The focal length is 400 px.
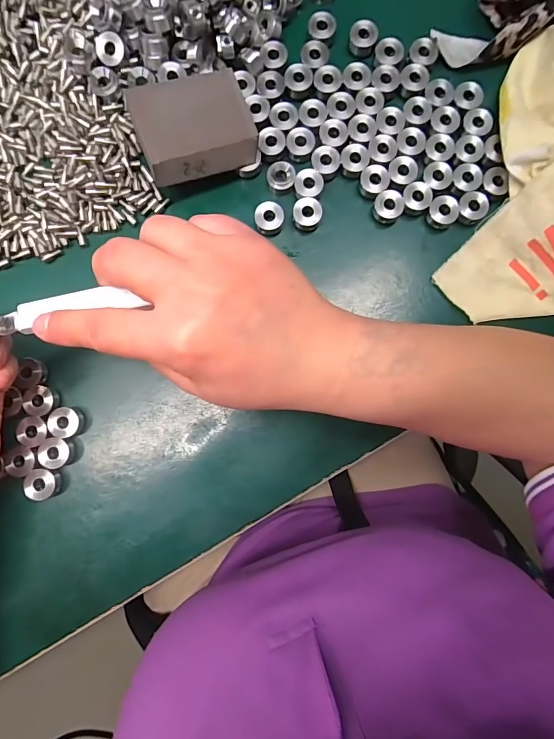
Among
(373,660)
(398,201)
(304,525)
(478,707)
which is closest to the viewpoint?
(478,707)

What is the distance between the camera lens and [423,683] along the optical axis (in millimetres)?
203

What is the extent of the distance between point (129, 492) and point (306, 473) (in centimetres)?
11.8

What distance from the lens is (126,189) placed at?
27.3 centimetres

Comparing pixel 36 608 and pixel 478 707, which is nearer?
pixel 478 707

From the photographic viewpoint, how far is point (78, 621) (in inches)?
10.04

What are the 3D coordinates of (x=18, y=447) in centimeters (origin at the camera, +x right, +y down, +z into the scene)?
(-16.7, 5.0, 25.6)

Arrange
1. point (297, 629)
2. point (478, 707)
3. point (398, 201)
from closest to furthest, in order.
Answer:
1. point (478, 707)
2. point (297, 629)
3. point (398, 201)

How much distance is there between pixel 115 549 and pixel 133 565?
0.016 metres

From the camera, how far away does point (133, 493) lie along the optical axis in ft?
0.864

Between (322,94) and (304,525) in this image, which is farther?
(304,525)

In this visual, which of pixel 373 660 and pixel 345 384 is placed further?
pixel 373 660

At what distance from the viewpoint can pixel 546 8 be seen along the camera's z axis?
0.254 meters

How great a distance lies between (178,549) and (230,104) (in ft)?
0.926

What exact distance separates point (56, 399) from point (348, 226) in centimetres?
23.2

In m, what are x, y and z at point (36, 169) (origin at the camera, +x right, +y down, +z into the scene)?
(-0.167, -0.139, 0.275)

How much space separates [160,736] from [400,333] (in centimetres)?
24.6

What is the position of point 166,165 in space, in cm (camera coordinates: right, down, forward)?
(-6.6, -12.2, 23.6)

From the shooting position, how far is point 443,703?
0.641ft

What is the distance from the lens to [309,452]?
0.863ft

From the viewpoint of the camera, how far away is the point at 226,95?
241mm

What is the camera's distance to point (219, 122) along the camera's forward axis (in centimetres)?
23.9

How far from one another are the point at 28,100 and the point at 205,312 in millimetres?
245
